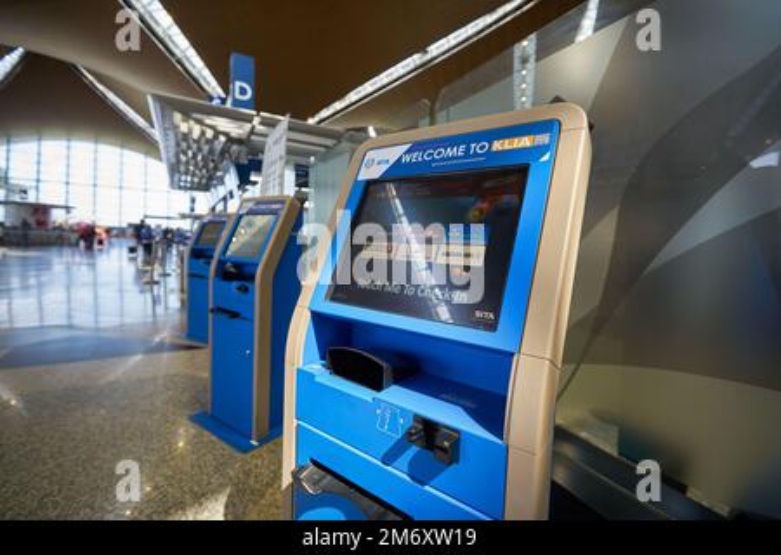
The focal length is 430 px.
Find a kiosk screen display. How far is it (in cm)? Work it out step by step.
Position in the image: (434, 247)
Edge pixels: (328, 293), (519, 208)
Size in pixels = √((519 - 328)² + (293 - 208)²) = 209 px
True size ≈ 43.1 cm
Depth = focal length × true size / size in pixels = 430 × 43.1 / 209 = 88.7 cm
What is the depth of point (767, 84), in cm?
116.1
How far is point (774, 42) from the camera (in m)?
1.15
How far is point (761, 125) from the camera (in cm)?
117.5
